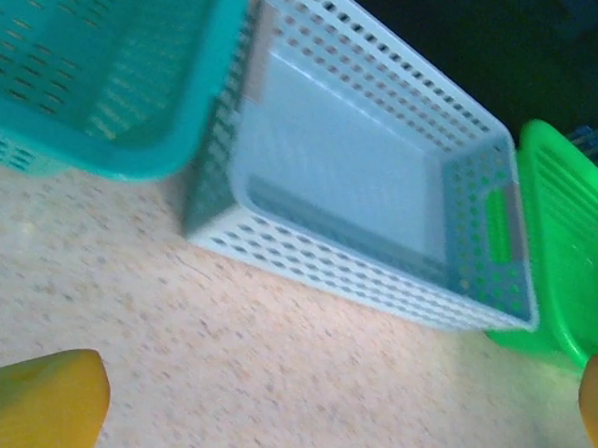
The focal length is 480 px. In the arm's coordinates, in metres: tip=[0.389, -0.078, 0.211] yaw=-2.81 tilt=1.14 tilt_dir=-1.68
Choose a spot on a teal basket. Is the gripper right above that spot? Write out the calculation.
Teal basket: pixel (91, 20)
Spot straight below the gripper: (55, 422)
Offset right in the image ≈ -0.044 m (measured parallel to the ground, though from here the point appears right of the landing spot)
Offset up in the image ≈ 0.228 m
Image right, in the arm's axes = (cos(yaw), sin(yaw)) = (cos(-2.81), sin(-2.81)) = (-0.946, -0.326)
Image up, in the arm's axes = (-sin(yaw), cos(yaw)) = (0.326, -0.946)
Move = offset right × image right + offset up × image up = -0.044 × (-0.946, -0.326) + 0.228 × (0.326, -0.946) = (0.116, -0.201) m
New position = tip + move = (0.389, -0.078) + (0.116, -0.201) = (0.505, -0.279) m
Length of the move = √(0.116² + (-0.201)²) = 0.232 m
Lined up (within 0.02 m)? 0.232 ≥ 0.02, so no
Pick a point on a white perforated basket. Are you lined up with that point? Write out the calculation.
White perforated basket: pixel (357, 178)
Spot straight below the gripper: (55, 422)
Offset right in the image ≈ 0.191 m
Offset up in the image ≈ 0.209 m
Image right, in the arm's axes = (cos(yaw), sin(yaw)) = (cos(-2.81), sin(-2.81)) = (-0.946, -0.326)
Image up, in the arm's axes = (-sin(yaw), cos(yaw)) = (0.326, -0.946)
Move = offset right × image right + offset up × image up = 0.191 × (-0.946, -0.326) + 0.209 × (0.326, -0.946) = (-0.113, -0.260) m
New position = tip + move = (0.389, -0.078) + (-0.113, -0.260) = (0.276, -0.338) m
Length of the move = √((-0.113)² + (-0.260)²) = 0.283 m
Lined up (within 0.02 m)? 0.283 ≥ 0.02, so no
